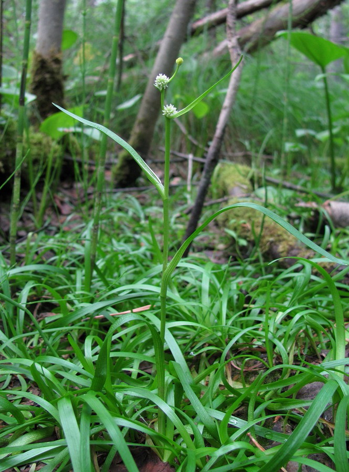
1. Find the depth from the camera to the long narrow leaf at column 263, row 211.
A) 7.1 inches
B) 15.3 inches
B)
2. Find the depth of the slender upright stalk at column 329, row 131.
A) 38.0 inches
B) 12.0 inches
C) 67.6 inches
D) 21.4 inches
A)
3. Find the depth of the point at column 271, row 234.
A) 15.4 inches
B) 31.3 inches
B)
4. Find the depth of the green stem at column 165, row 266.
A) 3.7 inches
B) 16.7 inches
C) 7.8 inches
B)
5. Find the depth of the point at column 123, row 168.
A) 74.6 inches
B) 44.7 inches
B)
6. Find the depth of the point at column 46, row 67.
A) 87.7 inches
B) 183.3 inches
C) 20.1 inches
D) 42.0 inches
D)
